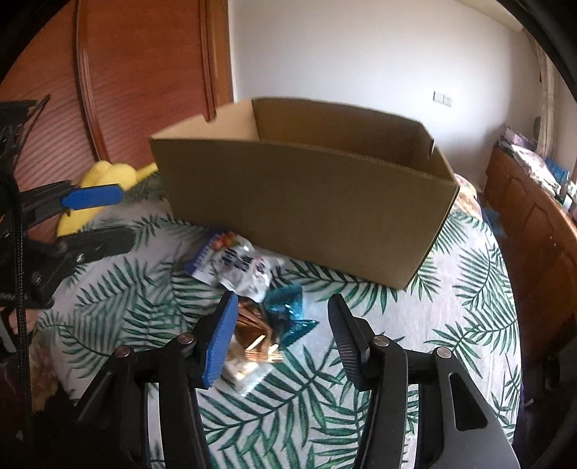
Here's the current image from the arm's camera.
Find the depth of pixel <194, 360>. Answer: About 0.069 m.
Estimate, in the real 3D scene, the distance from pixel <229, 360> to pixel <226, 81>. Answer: Approximately 2.321 m.
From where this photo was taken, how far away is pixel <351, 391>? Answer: The depth is 0.135 m.
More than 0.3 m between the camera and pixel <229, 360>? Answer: no
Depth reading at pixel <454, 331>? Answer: Its depth is about 0.157 m.
